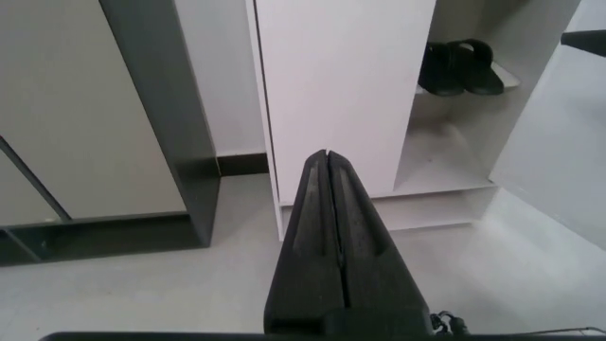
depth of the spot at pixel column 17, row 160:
19.5 inches
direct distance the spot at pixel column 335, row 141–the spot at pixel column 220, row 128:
14.8 inches
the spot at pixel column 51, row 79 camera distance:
16.5 inches
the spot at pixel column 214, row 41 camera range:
25.7 inches
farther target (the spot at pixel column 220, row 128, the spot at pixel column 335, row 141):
The spot at pixel column 220, row 128
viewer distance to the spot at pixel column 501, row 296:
23.5 inches
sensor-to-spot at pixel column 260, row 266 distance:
25.8 inches
